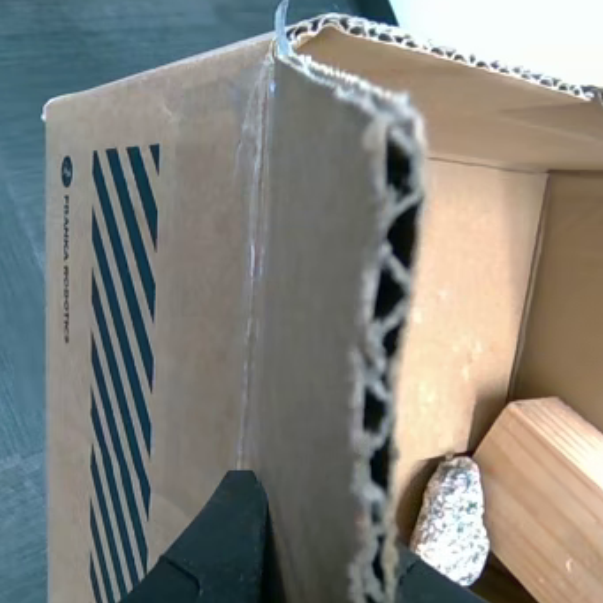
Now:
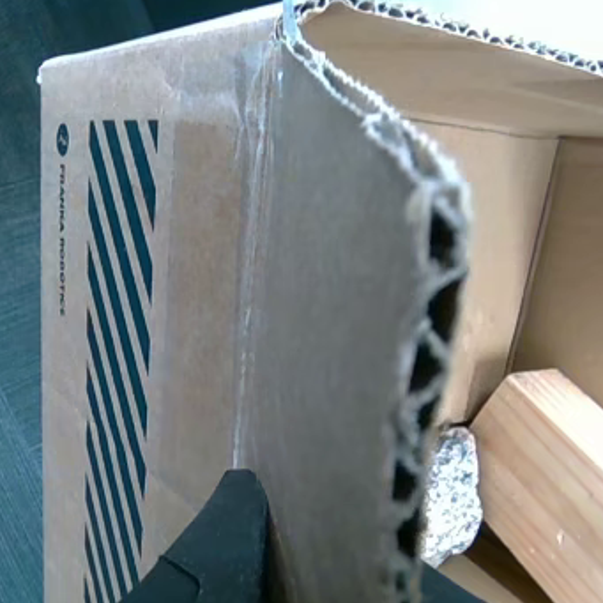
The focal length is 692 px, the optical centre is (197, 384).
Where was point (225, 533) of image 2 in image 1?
on the gripper
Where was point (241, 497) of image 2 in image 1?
on the gripper
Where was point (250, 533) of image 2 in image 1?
on the gripper
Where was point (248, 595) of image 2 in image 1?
on the gripper
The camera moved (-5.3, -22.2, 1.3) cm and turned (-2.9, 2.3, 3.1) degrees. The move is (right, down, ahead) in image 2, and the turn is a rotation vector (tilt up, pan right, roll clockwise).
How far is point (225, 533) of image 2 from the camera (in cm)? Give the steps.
Same point in image 1: it moves with the camera, so can't triangulate
Depth by eye ~ 8.0 cm
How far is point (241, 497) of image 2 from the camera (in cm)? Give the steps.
Same point in image 1: it moves with the camera, so can't triangulate
Depth by eye ~ 9.2 cm
